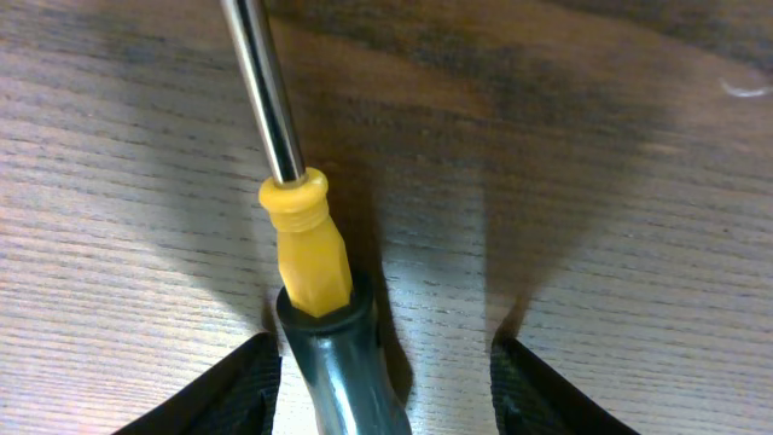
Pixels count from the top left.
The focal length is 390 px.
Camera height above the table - 58 millimetres.
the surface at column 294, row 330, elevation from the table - 17 millimetres.
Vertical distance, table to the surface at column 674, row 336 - 0 millimetres.
